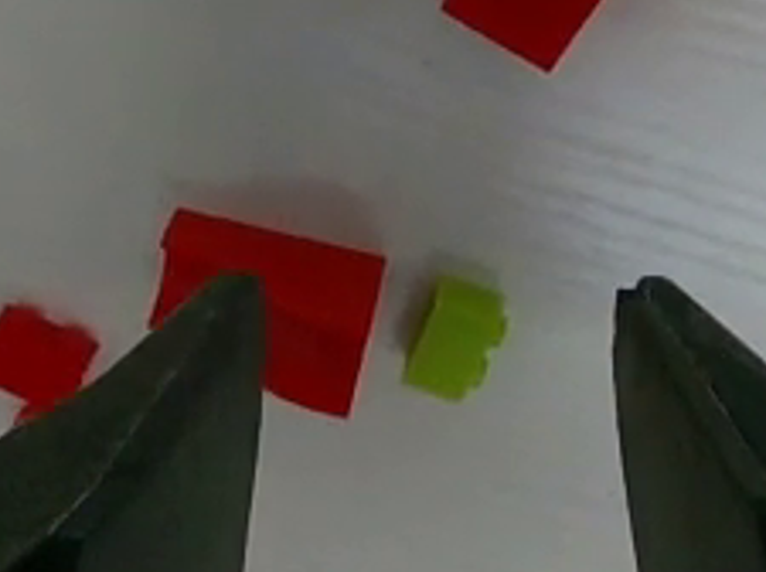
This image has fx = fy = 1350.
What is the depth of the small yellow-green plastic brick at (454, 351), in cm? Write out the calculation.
Real size ≈ 1.7 cm
Edge pixels: (440, 393), (477, 287)
Size in pixels = √((477 - 440)² + (393 - 287)²) = 112 px
Depth = focal length · real size / size in pixels = 1350 · 1.7 / 112 = 20.5 cm
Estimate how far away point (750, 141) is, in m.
0.185
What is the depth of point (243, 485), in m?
0.131
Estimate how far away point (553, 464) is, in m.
0.212
